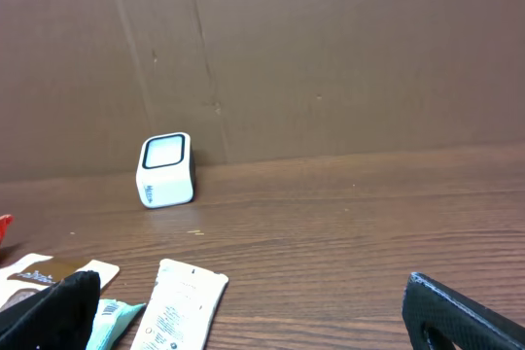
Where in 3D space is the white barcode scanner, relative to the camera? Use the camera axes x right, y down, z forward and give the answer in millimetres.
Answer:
(-136, -12, 523)
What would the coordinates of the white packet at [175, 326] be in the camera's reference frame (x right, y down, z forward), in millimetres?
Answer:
(-64, 133, 274)
